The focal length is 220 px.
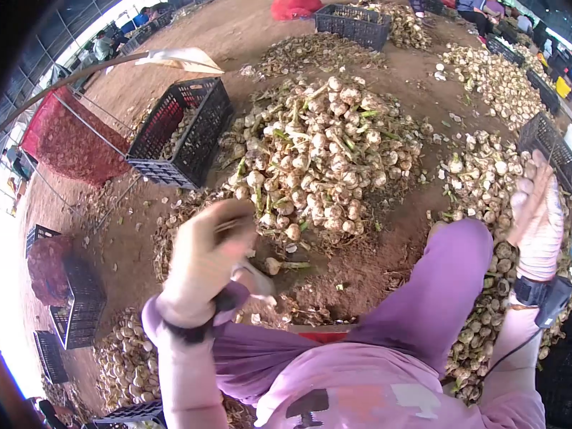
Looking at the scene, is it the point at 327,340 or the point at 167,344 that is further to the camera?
the point at 327,340

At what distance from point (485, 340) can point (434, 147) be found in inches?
31.86

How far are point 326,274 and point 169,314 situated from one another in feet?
1.82

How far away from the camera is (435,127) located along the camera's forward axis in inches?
31.16

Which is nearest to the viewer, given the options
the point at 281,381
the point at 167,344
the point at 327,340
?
the point at 167,344

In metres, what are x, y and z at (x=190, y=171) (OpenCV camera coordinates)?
(-0.354, -0.158, 0.750)

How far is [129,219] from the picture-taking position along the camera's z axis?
829 millimetres

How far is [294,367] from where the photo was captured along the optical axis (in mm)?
296

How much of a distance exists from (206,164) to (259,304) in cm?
56.8

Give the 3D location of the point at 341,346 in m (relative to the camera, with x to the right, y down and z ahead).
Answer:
(0.085, 0.214, 0.301)

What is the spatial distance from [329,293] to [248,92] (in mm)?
989

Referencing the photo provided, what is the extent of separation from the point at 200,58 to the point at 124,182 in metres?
0.76

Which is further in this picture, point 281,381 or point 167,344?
point 281,381

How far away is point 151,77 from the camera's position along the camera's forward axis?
127.1 centimetres

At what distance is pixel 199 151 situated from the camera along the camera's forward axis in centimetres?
78.5

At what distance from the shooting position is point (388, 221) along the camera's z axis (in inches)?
27.18

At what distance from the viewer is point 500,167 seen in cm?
56.1

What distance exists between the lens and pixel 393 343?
0.30m

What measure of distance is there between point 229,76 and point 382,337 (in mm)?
1357

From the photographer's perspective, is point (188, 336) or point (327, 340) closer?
point (188, 336)

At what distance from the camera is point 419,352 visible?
26.5 cm

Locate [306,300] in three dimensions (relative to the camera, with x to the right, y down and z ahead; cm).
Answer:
(6.0, 27.1, 65.8)

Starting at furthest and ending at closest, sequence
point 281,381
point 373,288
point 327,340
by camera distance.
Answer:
point 373,288 > point 327,340 > point 281,381
